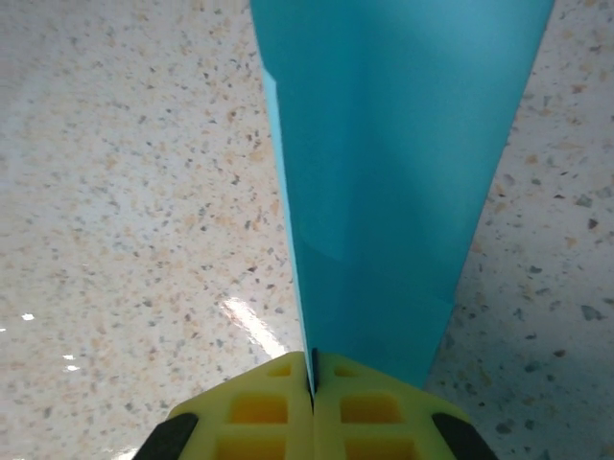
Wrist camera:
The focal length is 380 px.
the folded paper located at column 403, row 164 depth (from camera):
10.7 cm
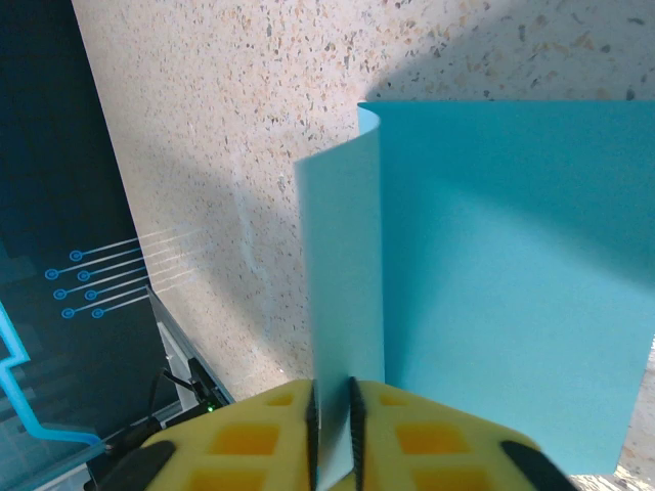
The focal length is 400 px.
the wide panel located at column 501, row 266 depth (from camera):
11.5 cm
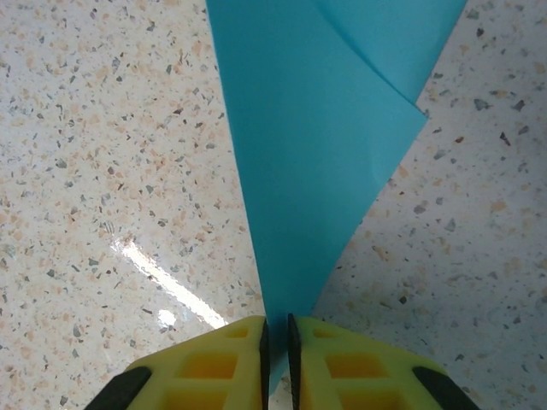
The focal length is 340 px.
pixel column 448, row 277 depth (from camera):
9.7 cm
